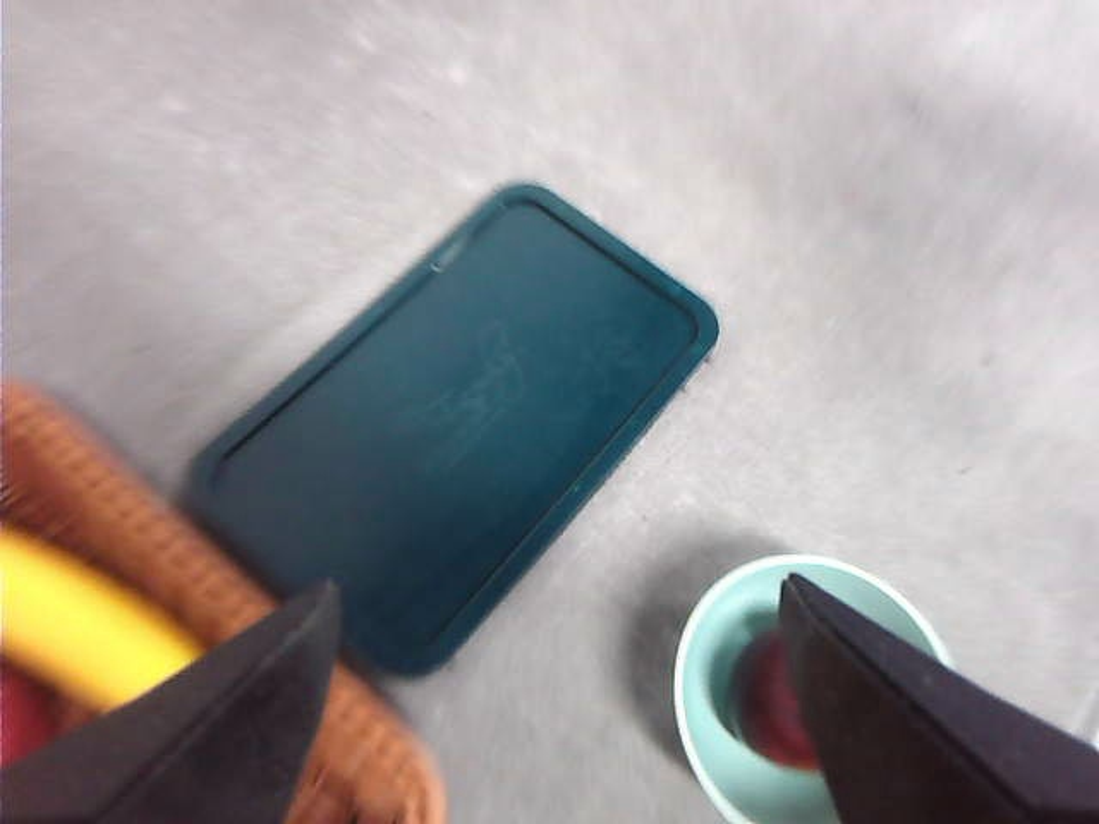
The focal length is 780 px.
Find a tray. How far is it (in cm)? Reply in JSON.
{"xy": [466, 414], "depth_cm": 41.7}
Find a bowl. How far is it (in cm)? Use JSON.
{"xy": [722, 644], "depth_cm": 37.5}
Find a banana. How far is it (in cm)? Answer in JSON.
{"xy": [78, 627], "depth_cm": 31.5}
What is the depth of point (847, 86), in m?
0.537
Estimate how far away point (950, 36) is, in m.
0.564
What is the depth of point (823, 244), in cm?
48.2
